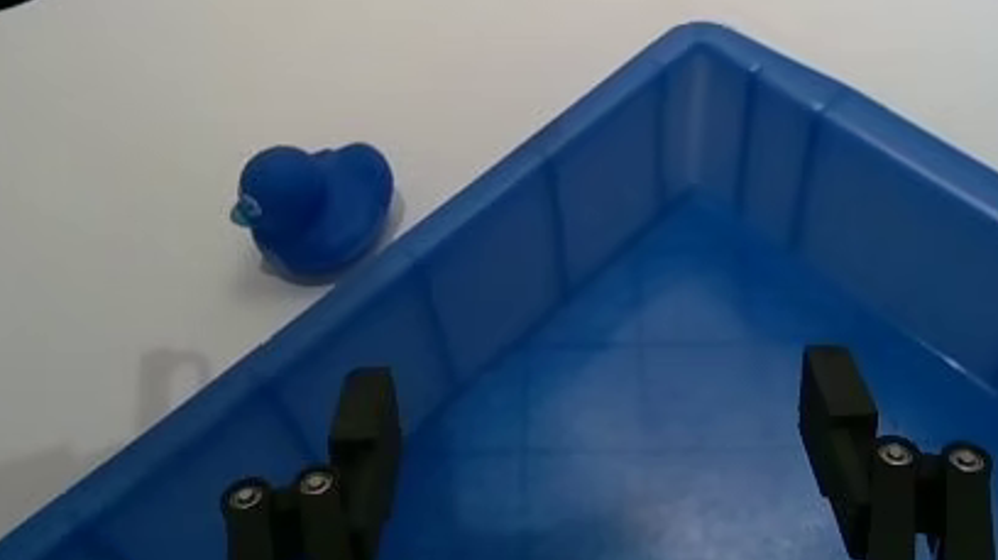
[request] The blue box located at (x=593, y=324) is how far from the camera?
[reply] ~30.7 centimeters
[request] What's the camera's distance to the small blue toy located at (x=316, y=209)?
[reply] ~31.4 centimeters
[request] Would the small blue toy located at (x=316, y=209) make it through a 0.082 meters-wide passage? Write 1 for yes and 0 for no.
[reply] 1
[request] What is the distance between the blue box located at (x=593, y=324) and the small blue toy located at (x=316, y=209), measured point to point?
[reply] ~9.7 centimeters
